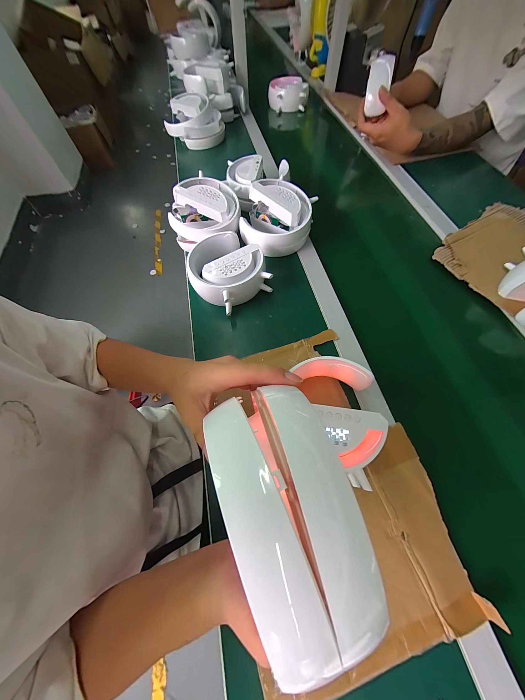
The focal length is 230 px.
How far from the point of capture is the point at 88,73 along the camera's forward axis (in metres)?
1.653

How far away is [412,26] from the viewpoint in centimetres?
76.3

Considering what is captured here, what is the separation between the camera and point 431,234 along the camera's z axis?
1.707ft

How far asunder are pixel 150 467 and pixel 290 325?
363 mm

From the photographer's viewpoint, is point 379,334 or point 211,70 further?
point 211,70

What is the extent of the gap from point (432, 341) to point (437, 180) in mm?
567

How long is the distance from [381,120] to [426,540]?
2.990 ft

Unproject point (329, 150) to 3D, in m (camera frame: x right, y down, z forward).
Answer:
(0.316, -0.935, 1.082)

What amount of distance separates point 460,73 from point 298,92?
0.511 m

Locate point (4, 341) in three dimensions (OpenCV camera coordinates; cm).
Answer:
(-24.7, -0.8, 22.1)

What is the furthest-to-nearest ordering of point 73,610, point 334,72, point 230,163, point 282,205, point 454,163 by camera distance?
point 334,72 > point 454,163 > point 230,163 > point 282,205 > point 73,610

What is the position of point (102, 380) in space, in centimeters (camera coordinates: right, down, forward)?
(-22.9, 4.3, 33.1)

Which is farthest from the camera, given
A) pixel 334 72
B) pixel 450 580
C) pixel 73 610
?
pixel 334 72

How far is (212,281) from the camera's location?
16.55 inches

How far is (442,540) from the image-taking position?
0.927 ft

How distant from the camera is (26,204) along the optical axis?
1.494 metres

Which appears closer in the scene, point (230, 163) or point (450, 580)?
point (450, 580)

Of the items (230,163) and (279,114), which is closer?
(230,163)

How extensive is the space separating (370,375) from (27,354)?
1.332ft

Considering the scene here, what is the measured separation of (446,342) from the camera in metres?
0.528

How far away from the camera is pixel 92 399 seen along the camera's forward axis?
320mm

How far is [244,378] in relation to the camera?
0.194 metres

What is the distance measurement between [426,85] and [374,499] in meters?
1.269
